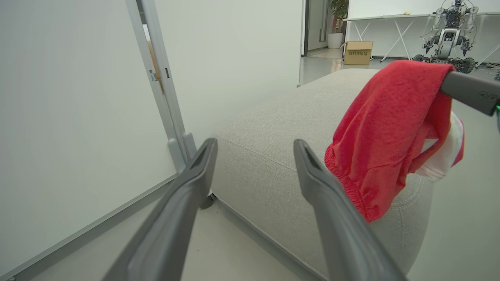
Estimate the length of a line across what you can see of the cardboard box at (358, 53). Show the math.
Actual size ≈ 39.1 cm
Opposite edges: (345, 53), (371, 53)
Apparent size = 371 - 345 = 26 px
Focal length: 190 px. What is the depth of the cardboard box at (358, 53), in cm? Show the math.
Distance from the camera = focal length · actual size / apparent size = 190 · 39.1 / 26 = 285.7 cm
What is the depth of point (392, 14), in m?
2.954
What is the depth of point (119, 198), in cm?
66.2
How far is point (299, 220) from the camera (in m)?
0.385
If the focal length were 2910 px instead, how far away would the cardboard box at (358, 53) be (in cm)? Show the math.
Distance from the camera = focal length · actual size / apparent size = 2910 · 39.1 / 26 = 4376.2 cm
